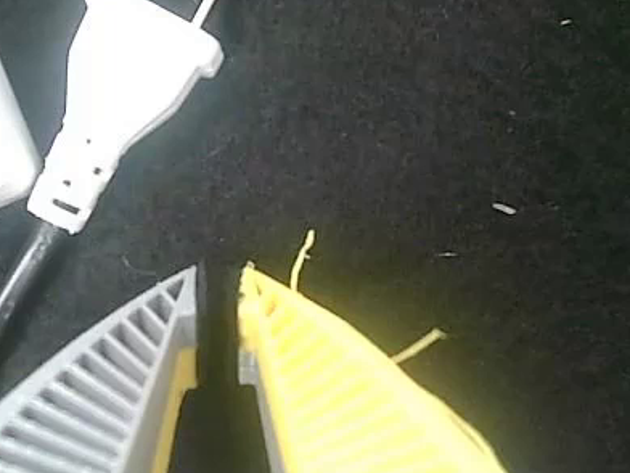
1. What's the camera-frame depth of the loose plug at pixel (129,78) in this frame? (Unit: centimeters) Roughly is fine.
12 cm
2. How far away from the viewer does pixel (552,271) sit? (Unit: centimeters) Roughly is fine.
13 cm
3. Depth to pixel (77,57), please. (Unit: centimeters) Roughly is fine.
12 cm
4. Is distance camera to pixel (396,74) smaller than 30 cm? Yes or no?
Yes
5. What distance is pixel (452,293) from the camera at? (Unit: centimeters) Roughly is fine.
13 cm
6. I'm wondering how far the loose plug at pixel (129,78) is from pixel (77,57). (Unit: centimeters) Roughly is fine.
1 cm
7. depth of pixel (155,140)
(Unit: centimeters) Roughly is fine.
13 cm
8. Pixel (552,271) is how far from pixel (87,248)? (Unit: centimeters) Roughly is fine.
8 cm
